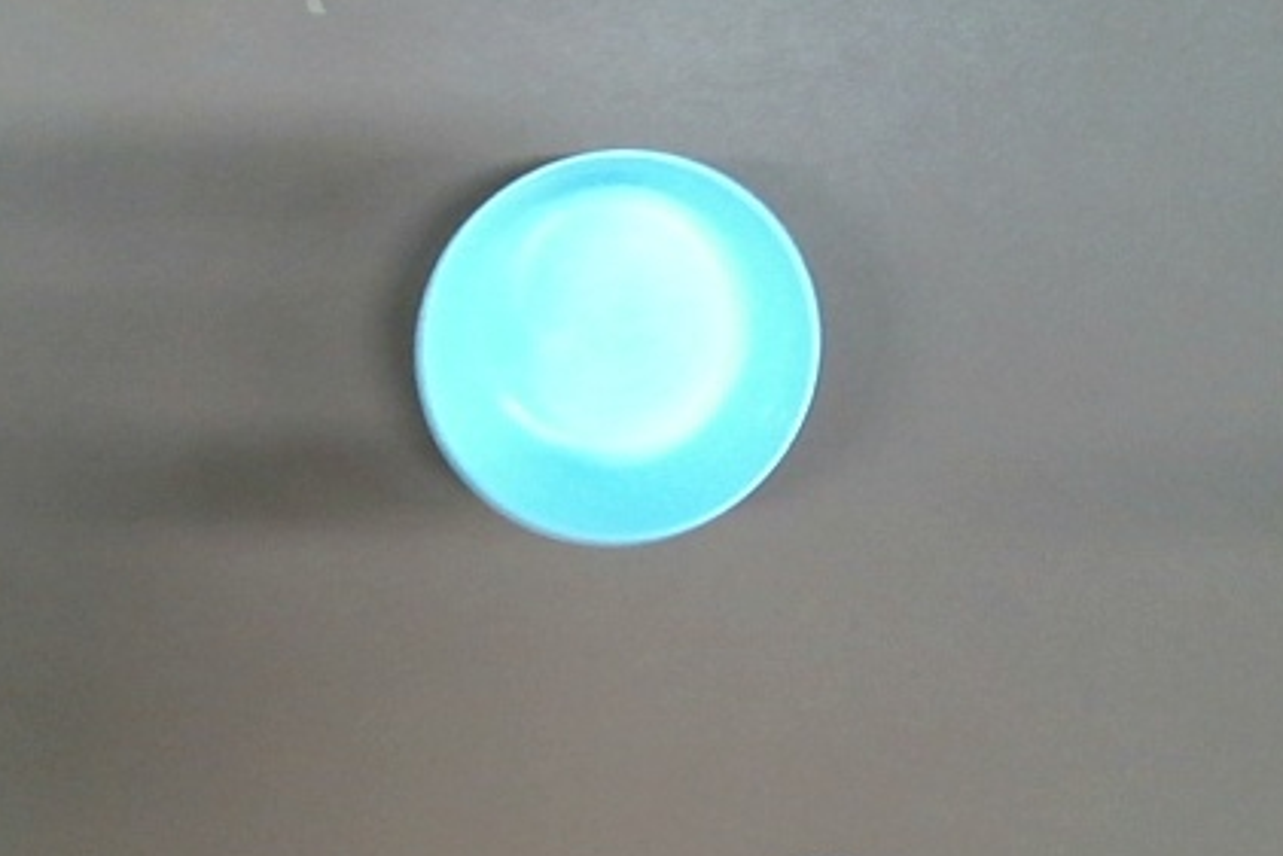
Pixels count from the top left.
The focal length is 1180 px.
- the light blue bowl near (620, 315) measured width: 12.3 cm
